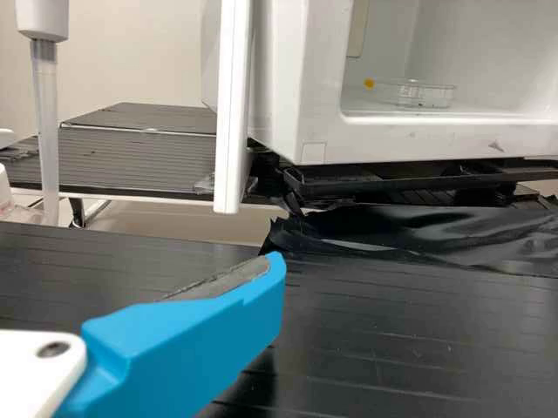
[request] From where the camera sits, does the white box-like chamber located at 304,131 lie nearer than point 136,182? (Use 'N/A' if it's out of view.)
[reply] Yep
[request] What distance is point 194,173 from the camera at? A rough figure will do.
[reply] 40 centimeters
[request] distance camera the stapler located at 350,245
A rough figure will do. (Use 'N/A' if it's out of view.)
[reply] N/A
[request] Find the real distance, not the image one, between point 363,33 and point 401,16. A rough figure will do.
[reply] 6 centimeters
